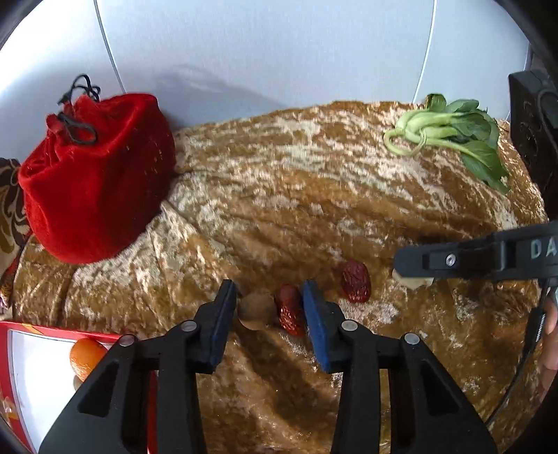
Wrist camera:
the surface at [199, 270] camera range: 13.0 cm
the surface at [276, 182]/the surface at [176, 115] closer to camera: the surface at [276, 182]
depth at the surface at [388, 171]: 17.2 cm
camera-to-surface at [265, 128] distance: 20.7 cm
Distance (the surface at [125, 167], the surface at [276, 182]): 11.0 cm
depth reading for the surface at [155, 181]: 14.7 cm
